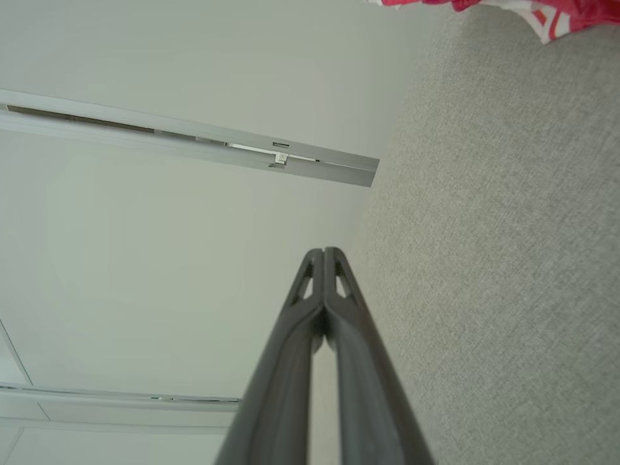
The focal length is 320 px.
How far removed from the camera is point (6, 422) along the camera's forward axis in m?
1.136

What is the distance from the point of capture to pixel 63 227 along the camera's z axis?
29.38 inches

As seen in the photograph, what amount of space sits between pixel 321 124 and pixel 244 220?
0.980ft

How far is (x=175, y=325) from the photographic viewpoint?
38.52 inches

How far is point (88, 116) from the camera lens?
609 millimetres

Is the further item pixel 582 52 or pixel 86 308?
pixel 86 308

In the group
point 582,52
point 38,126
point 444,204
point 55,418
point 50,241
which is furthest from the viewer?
point 55,418

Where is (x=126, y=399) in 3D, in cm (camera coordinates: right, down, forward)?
(-66.4, 60.4, 114.2)

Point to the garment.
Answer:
(545, 13)

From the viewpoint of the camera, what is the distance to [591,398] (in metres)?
0.127

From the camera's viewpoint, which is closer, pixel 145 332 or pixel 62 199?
pixel 62 199

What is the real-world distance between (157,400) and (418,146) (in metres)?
1.298

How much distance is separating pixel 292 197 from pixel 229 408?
918 millimetres

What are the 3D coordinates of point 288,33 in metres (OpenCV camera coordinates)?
(-0.040, -0.370, 0.585)

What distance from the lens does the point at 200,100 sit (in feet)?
2.086

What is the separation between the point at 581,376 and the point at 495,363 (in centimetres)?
4.7

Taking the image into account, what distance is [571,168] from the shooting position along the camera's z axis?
0.478 ft

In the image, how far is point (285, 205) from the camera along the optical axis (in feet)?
2.575
